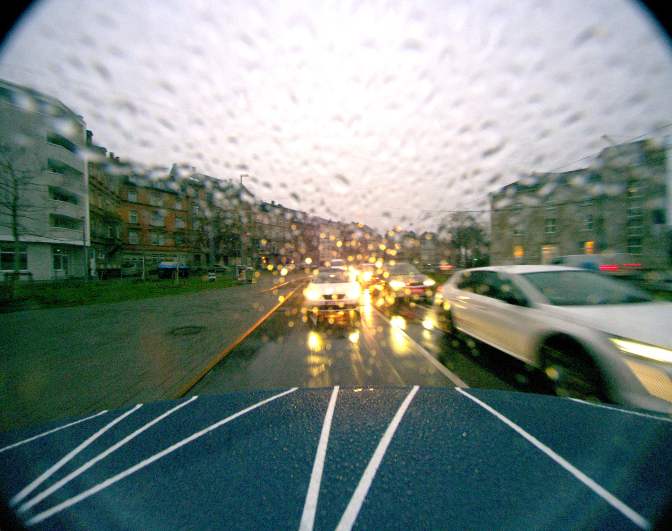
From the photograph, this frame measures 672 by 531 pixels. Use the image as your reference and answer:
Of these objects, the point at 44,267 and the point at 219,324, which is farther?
the point at 44,267

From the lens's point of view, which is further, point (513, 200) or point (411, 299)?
point (513, 200)

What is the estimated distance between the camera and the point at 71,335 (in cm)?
536

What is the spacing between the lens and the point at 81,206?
27.7m

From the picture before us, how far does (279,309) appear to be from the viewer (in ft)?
31.1

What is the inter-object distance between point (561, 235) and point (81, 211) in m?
61.6

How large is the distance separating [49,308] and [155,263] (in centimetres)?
4265

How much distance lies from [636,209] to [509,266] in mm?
14398

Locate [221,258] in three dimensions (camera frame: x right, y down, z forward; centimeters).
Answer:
(-2652, -210, 5393)

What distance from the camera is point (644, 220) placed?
92.7 feet

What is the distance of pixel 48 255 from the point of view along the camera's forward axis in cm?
2404

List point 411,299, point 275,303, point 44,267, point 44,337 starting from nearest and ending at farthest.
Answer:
point 44,337 → point 411,299 → point 275,303 → point 44,267

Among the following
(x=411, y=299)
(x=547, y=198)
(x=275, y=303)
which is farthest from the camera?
(x=547, y=198)

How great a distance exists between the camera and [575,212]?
107ft

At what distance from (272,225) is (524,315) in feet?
221

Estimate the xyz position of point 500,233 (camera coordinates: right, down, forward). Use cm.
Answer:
(2616, -552, 3777)

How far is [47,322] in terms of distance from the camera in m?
6.30

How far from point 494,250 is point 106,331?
45246 mm

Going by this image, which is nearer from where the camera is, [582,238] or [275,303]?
[275,303]

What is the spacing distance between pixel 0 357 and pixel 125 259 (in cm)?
4749

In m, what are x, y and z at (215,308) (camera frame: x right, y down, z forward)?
(-4.60, 1.51, 8.88)

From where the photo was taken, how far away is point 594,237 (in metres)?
31.7

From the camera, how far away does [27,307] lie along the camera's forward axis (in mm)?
8273
